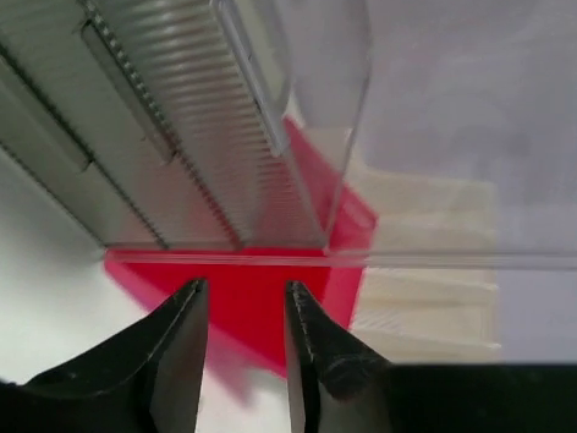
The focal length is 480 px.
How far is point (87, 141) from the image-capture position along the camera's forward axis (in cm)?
22.9

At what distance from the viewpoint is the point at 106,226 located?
0.297 metres

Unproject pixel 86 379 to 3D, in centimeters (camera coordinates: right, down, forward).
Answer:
(-3.0, 2.4, 6.9)

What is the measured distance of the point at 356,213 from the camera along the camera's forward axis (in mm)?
289

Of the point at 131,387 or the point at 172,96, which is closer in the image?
the point at 131,387

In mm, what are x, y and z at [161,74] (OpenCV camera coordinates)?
(-49, -55, 184)

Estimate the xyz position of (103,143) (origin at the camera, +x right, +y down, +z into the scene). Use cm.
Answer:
(-8.9, -3.5, 22.8)

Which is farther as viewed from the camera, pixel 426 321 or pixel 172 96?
pixel 426 321

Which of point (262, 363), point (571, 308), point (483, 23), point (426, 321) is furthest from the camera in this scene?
point (571, 308)

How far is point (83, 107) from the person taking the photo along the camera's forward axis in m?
0.209

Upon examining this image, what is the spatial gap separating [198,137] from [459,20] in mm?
218

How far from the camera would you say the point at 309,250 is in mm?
274

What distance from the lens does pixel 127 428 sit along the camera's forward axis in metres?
0.061

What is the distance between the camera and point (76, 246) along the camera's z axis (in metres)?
0.303

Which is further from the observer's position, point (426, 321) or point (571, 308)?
point (571, 308)

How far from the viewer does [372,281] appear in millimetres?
718

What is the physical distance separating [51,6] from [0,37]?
0.034 metres

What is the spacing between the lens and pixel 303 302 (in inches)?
4.64

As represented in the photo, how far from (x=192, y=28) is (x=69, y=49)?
0.055 meters

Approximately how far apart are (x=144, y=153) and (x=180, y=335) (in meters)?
0.150

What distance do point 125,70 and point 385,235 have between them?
0.532 feet

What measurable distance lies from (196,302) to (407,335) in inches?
22.89

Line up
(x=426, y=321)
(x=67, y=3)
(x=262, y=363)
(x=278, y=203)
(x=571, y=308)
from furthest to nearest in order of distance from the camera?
(x=571, y=308) > (x=426, y=321) > (x=262, y=363) > (x=278, y=203) > (x=67, y=3)
